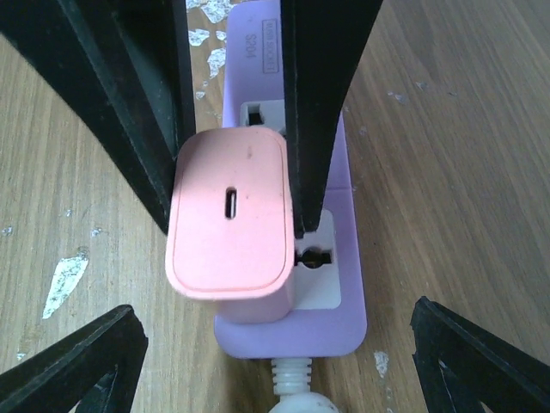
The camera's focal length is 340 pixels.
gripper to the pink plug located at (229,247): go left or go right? left
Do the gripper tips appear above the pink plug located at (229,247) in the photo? no
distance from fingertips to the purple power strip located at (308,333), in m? 0.015
